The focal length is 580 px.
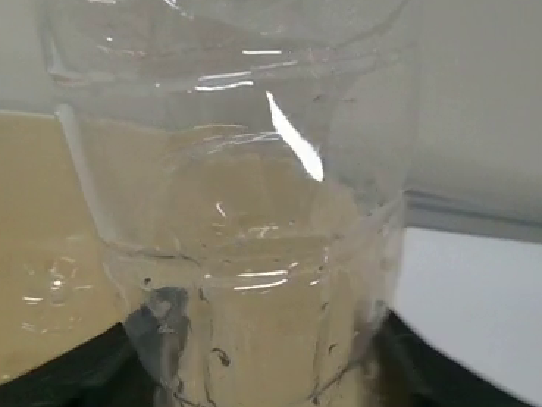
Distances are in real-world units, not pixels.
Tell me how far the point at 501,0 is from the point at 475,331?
0.325m

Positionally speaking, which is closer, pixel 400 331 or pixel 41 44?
pixel 400 331

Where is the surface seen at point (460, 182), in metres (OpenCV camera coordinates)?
(0.205, -0.022, 0.618)

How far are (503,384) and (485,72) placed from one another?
11.98 inches

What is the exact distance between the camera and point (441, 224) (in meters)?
0.635

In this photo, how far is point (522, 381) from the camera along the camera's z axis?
56.4 cm

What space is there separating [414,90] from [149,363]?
41.6cm

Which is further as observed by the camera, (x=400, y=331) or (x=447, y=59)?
(x=447, y=59)

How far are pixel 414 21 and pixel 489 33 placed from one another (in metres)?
0.062

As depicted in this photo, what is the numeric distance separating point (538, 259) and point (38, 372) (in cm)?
66.5

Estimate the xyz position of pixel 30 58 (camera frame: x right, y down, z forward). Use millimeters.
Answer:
(-180, -108, 447)

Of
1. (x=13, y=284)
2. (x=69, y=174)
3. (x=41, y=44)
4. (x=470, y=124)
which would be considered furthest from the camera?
(x=470, y=124)

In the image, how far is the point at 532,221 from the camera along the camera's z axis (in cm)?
68.9

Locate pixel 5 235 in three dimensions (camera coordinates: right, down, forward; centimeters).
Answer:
(-12.7, 1.6, 28.0)

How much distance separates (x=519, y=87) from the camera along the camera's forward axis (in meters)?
0.485

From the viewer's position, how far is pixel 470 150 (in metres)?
0.566

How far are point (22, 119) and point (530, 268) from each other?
58.3 centimetres

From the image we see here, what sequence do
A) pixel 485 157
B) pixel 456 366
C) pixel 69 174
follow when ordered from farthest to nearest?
pixel 485 157 → pixel 69 174 → pixel 456 366

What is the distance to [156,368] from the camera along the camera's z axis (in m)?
0.118

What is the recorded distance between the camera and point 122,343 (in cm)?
10.7

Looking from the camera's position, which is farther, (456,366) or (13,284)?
(13,284)

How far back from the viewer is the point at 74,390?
0.084 meters

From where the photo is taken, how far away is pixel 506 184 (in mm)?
623
